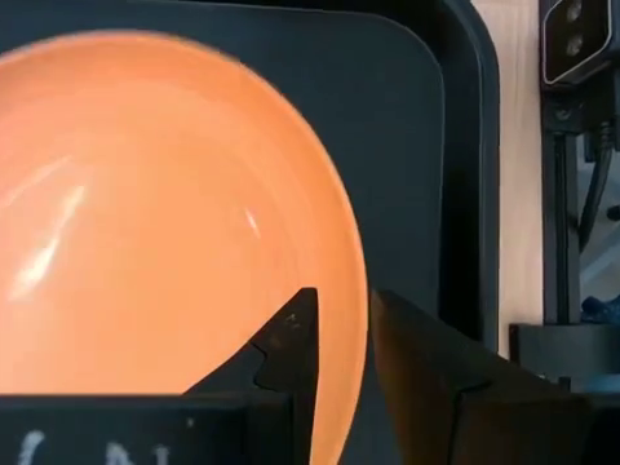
**Identify whichever of the spot at pixel 72,199 and the spot at pixel 342,366 lies farther from the camera.**
the spot at pixel 72,199

**how far away is the spot at pixel 216,355 from the camera in this shot
(in cm)**
18.8 centimeters

**What is the distance between the camera and the spot at pixel 111,379? (in cm)**
18.6 centimeters

